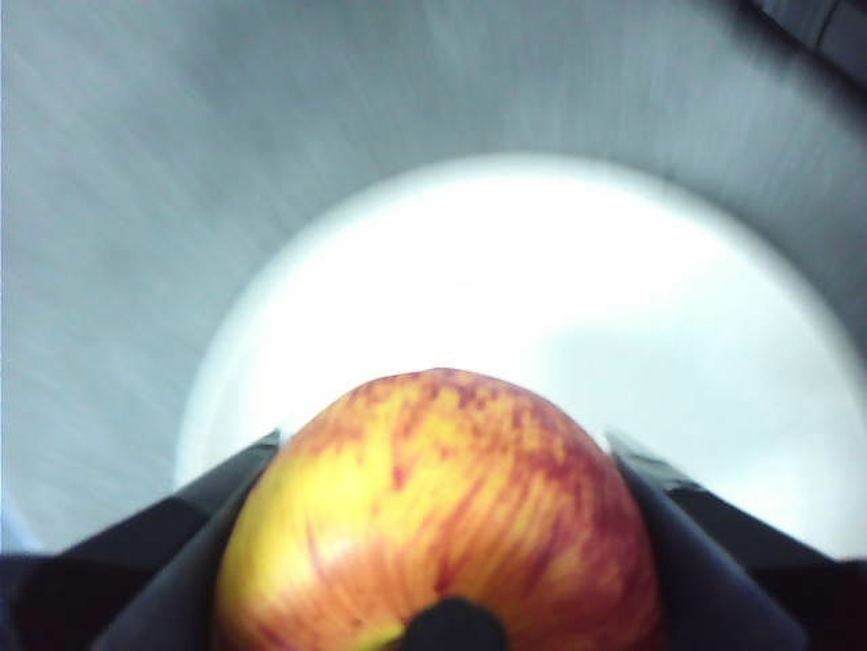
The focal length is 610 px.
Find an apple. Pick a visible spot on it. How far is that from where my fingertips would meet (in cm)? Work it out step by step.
Where the fingertips would meet: pixel (443, 441), depth ≈ 13.4 cm
Apple: pixel (440, 484), depth ≈ 7.7 cm
Ahead = object depth − fingertip depth = 7.7 − 13.4 = -5.7 cm
Right of the fingertips ≈ 0.0 cm
Down from the fingertips ≈ -0.6 cm
Distance = √(ahead² + right² + down²) = √((-5.7)² + 0.0² + (-0.6)²) = 5.7 cm
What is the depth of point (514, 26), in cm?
21.5
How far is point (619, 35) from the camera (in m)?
0.209
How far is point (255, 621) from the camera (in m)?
0.077
